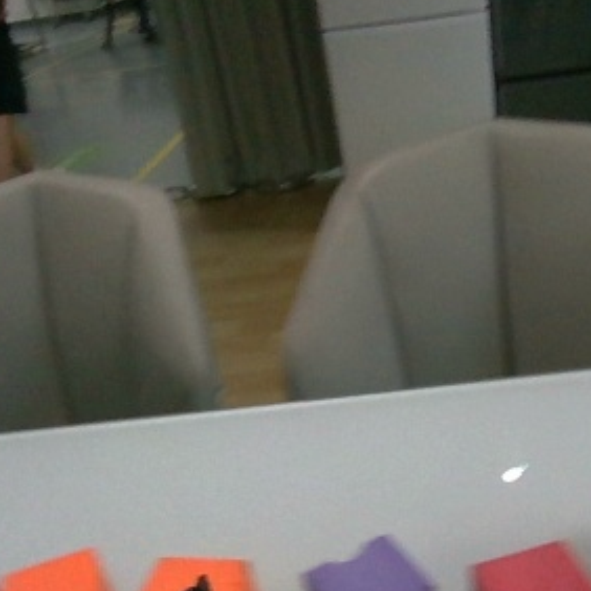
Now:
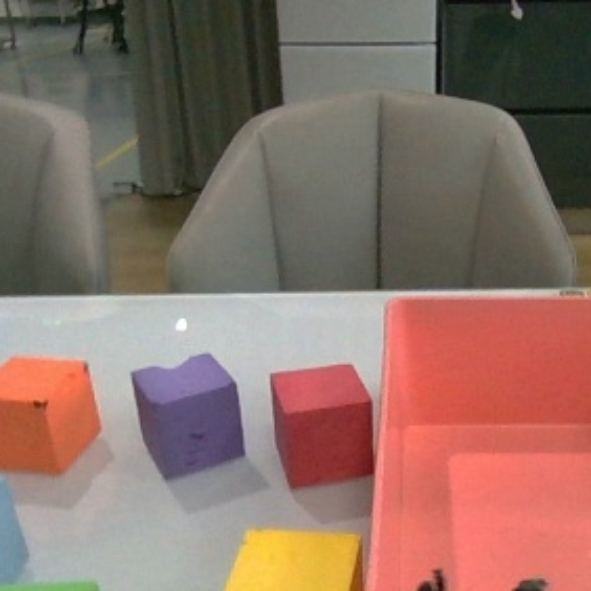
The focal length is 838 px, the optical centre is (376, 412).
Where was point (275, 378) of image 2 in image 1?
[479, 571]
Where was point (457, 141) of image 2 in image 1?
[586, 178]
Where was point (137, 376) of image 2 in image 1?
[313, 579]
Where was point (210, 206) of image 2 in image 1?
[319, 285]
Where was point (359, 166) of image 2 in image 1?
[474, 215]
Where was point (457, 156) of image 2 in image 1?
[588, 194]
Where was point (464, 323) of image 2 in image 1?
out of view
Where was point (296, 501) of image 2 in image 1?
out of view
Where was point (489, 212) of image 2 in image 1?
out of view
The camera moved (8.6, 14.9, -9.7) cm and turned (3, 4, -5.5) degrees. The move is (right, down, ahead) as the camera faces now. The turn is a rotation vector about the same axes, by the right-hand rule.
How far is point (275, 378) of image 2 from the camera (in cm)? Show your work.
In image 1: (479, 571)
Lens distortion: small
Corrected for the turn = (479, 571) rotated by (-3, -4, 5.5) degrees = (403, 622)
Disparity in y = 622 − 378 = 244 px
Pixels from centre = 622 − 412 = 210 px
Depth = (focal length × move down − pixels from centre × move ahead) ÷ disparity = (838 × 14.9 − 210 × (-9.7)) ÷ 244 = (12486.2 − (-2037)) ÷ 244 = 14523.2 ÷ 244 = 59.5 cm
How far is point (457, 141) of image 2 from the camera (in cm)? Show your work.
In image 1: (586, 178)
Lens distortion: small
Corrected for the turn = (586, 178) rotated by (-3, -4, 5.5) degrees = (541, 246)
Disparity in y = 246 − 141 = 105 px
Pixels from centre = 246 − 412 = -166 px
Depth = (focal length × move down − pixels from centre × move ahead) ÷ disparity = (838 × 14.9 − (-166) × (-9.7)) ÷ 105 = (12486.2 − 1610.2) ÷ 105 = 10876 ÷ 105 = 103.6 cm
